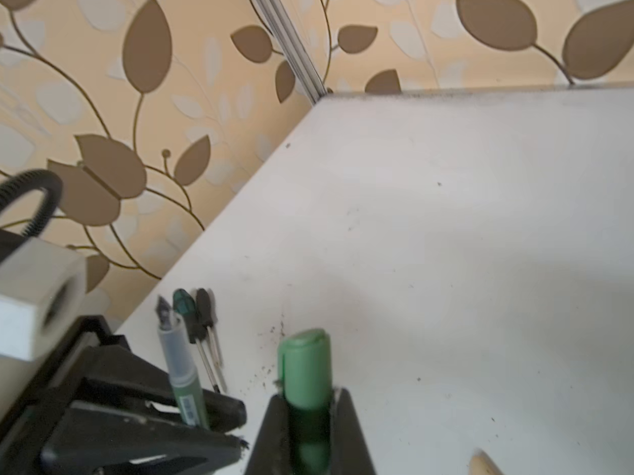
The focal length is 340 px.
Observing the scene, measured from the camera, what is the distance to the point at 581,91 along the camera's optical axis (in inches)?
16.32

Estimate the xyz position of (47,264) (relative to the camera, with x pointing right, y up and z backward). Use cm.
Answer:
(-10.1, -0.9, -12.5)

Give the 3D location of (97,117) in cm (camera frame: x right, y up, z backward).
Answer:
(-38.0, 19.5, -56.6)

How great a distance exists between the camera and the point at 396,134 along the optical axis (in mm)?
548

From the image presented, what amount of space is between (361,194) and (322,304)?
17.1 centimetres

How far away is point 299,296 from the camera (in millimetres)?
443

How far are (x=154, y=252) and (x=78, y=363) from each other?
56.5 centimetres

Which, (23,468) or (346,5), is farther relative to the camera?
(346,5)

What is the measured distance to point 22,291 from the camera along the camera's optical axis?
0.370 feet

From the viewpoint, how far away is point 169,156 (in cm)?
65.9

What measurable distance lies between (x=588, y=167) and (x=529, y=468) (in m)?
0.276

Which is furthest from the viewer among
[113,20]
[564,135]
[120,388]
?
[113,20]

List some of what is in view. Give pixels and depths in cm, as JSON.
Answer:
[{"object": "green pen cap", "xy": [303, 370], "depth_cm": 8.8}]

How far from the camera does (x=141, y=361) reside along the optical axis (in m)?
0.182

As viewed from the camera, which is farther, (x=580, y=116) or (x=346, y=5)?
(x=346, y=5)

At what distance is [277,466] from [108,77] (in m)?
0.675

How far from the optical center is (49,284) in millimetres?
119

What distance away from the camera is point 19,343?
0.380ft
